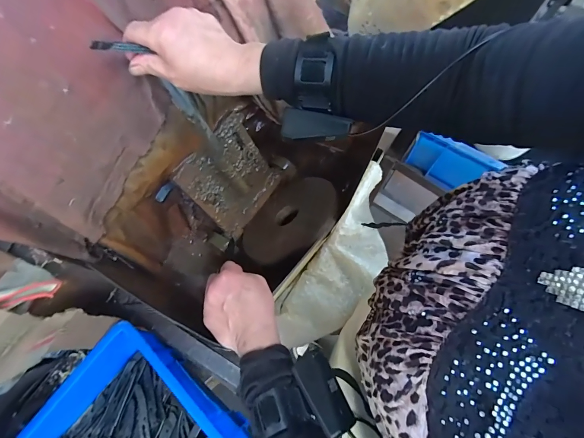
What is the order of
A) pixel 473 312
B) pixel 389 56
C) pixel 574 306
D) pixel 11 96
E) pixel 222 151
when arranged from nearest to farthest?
pixel 574 306
pixel 473 312
pixel 389 56
pixel 11 96
pixel 222 151

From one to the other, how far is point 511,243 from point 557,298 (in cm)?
4.6

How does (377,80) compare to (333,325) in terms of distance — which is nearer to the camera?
(377,80)

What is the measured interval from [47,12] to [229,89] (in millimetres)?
193

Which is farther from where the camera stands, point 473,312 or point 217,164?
point 217,164

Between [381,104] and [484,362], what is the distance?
233 mm

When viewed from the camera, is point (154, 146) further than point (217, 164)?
No

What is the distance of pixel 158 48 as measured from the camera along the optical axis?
0.968 feet

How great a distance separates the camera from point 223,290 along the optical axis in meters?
0.366

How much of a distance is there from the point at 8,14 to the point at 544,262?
18.99 inches

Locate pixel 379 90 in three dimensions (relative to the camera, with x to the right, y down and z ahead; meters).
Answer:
(0.082, -0.121, 0.291)

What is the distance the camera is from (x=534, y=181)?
22.3cm

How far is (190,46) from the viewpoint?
0.945 ft

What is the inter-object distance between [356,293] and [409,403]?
0.382 metres

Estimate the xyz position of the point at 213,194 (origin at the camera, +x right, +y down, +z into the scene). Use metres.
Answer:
(-0.132, -0.041, 0.518)

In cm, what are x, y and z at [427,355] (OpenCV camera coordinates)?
(8.4, 8.5, 19.2)

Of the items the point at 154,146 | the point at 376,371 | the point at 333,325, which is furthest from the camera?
the point at 333,325

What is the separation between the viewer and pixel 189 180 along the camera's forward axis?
47.8cm

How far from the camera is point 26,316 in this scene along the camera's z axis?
343 millimetres

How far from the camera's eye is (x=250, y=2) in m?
0.438

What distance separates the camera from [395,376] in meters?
0.205

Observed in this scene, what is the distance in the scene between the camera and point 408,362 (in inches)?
7.82

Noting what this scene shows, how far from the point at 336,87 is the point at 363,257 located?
1.184ft
